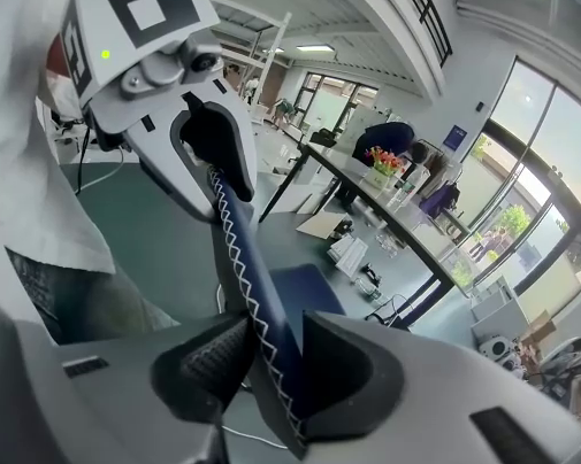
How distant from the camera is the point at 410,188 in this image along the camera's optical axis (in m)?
0.813

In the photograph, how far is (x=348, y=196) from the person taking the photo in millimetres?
2368

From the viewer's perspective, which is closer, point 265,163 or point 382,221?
point 382,221

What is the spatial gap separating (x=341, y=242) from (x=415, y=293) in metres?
0.731

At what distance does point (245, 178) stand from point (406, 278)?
7.441 ft

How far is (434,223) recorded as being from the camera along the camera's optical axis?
3.173ft

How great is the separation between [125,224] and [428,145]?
14.450 feet

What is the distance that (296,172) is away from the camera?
114.4cm

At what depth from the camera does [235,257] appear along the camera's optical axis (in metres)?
0.105

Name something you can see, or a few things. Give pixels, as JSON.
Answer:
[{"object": "backrest", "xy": [234, 258]}]

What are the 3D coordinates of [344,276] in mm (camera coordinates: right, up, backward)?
(449, -367, -1400)

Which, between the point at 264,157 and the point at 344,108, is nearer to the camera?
the point at 264,157

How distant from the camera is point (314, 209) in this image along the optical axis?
1.819 meters

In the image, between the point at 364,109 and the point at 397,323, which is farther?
the point at 364,109

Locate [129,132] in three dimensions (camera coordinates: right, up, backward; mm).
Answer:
(-102, 63, -74)

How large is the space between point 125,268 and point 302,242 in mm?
1260

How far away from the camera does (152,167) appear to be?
0.093 metres

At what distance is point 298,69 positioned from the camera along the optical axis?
4912mm
